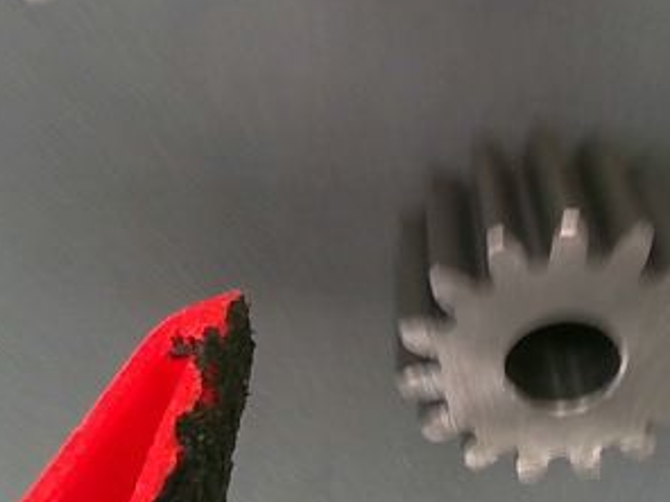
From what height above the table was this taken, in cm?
11.1
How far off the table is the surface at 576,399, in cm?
2.3
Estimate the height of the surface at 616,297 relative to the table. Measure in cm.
2.3
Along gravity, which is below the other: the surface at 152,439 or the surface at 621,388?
surface at 621,388
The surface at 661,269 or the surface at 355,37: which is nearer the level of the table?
surface at 355,37
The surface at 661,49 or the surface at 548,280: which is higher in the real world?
surface at 548,280
